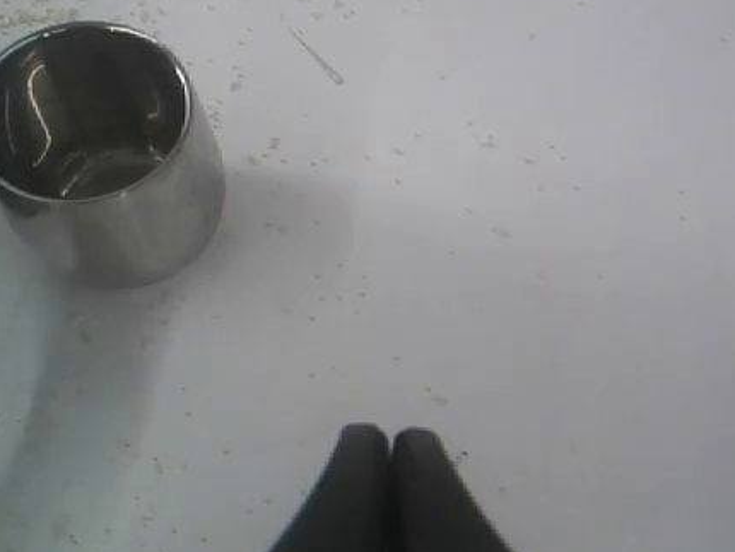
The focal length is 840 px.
**How far off is the point at <265, 337> from whoever took this picture?**
33.0 centimeters

**Let me know the depth of the point at <582, 489>.**
30.4 centimeters

**How far away from the viewer does the point at <86, 395> sit?**
31.8 centimeters

**What's the distance to the point at <204, 344> from the camera position?**
32.8 centimeters

**What's the distance to the point at <127, 392> from the camera position?**
31.9 centimeters

**The point at <708, 542> is how far from the camera?**
29.6 centimeters

**What distance is there between the point at <86, 395> and the point at <265, 337>?**
6.9 centimeters

**What distance separates the point at <493, 252> from the camera?**
34.8 centimeters

